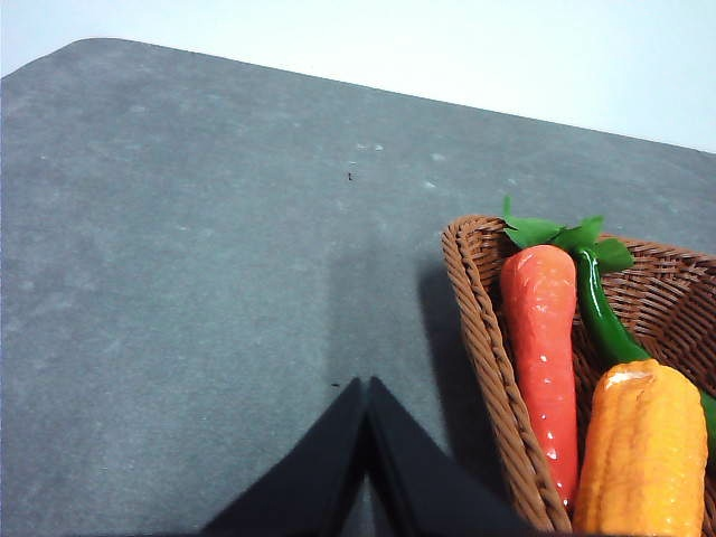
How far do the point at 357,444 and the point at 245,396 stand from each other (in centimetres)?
17.2

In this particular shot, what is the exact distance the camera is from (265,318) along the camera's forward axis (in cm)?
30.3

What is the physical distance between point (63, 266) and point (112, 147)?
166 mm

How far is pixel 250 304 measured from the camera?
12.18 inches

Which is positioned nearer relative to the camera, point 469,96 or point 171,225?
point 171,225

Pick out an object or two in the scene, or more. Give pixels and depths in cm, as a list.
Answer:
- orange-red carrot (543, 335): 25.9 cm
- dark wicker basket (481, 302): 24.6 cm
- yellow corn cob (642, 452): 20.1 cm
- green pepper (603, 319): 29.7 cm

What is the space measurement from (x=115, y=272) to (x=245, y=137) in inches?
9.20

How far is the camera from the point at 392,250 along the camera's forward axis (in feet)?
1.281

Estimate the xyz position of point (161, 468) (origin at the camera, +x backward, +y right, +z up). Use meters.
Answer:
(-0.217, -0.090, -0.085)

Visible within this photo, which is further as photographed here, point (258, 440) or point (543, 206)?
point (543, 206)

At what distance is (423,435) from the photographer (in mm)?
94

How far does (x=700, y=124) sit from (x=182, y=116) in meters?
0.716

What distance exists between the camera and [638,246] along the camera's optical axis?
329 mm

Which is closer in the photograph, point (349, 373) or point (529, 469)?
point (529, 469)

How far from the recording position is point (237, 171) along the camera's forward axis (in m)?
0.440

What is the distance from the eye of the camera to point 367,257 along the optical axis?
376 mm

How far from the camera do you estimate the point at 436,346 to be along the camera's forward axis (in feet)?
1.026

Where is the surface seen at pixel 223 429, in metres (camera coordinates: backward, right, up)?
(-0.238, -0.070, -0.075)
